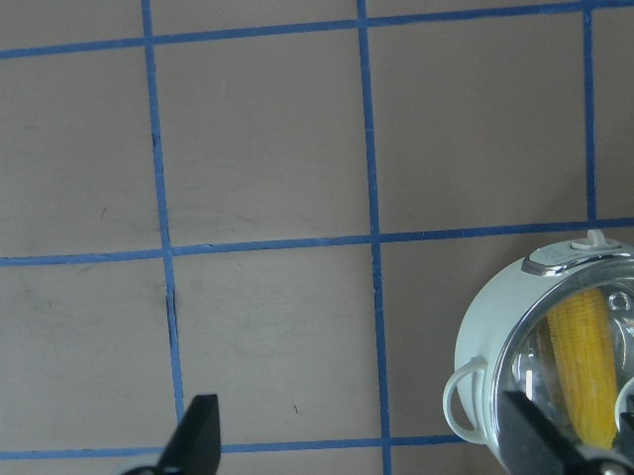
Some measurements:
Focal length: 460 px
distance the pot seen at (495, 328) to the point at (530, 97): 26.2 centimeters
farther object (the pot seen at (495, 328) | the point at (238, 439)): The point at (238, 439)
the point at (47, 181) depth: 53.0 centimeters
